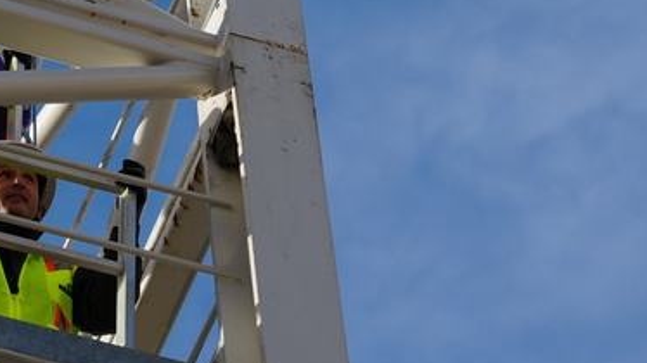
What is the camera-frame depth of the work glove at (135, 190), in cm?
1163.0
